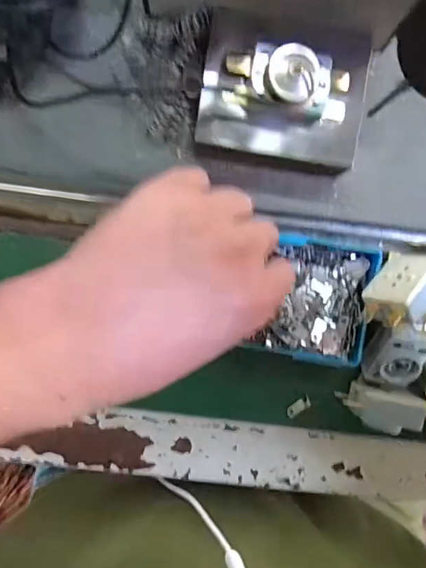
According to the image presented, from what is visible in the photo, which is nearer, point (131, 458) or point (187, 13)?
point (187, 13)

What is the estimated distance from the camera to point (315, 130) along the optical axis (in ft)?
0.741

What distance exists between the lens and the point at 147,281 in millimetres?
164

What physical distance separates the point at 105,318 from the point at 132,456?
0.155 metres

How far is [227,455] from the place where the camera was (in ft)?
0.920

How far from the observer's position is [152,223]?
174 mm

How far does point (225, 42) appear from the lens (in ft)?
0.728

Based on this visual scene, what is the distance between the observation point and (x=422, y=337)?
258 millimetres

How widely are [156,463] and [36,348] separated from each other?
0.156 metres

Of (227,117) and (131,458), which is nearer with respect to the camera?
(227,117)

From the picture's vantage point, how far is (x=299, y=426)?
28.5cm

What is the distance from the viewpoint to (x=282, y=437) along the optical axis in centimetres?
28.1

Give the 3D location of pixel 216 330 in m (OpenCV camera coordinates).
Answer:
(0.001, 0.019, 0.184)

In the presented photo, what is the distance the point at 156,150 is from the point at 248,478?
207mm

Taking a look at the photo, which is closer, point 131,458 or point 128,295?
point 128,295

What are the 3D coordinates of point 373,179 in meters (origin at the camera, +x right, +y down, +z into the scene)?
(0.090, -0.058, 0.251)

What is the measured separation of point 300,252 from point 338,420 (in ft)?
0.366

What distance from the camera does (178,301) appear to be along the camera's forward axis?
169 millimetres

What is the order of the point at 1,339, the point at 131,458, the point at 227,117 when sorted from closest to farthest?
the point at 1,339 < the point at 227,117 < the point at 131,458

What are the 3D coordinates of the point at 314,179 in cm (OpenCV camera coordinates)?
(5.6, -5.7, 24.8)

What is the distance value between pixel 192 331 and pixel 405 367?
0.494ft

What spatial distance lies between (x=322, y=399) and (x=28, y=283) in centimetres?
20.0

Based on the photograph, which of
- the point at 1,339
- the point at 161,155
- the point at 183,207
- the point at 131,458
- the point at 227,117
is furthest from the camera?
the point at 131,458
